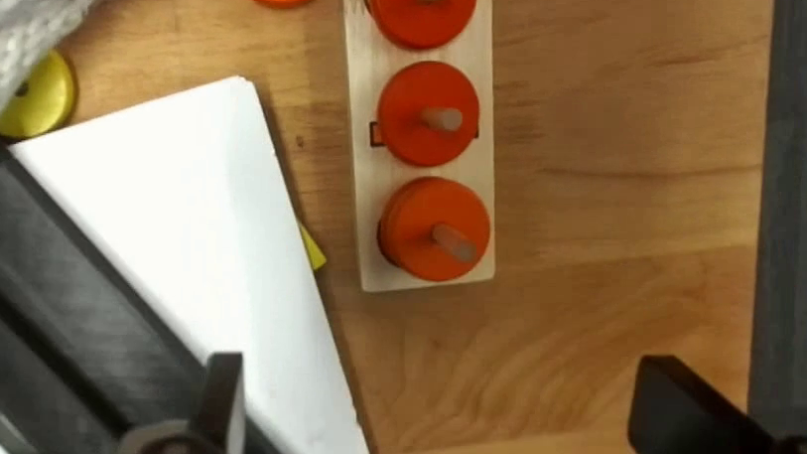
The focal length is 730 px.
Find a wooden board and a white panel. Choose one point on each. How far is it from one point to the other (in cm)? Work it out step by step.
Wooden board: at (370, 71), depth ≈ 26.3 cm
White panel: at (222, 221), depth ≈ 26.1 cm
Offset across the image ≈ 7.6 cm
Depth offset = 26.3 − 26.1 = 0.2 cm
Distance = √(offset across the image² + depth offset²) = √(7.6² + 0.2²) = 7.6 cm
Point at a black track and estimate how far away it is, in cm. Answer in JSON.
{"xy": [53, 288], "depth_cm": 24.8}
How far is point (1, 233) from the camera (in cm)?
24.2
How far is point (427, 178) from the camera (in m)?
0.273
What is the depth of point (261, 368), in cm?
27.8
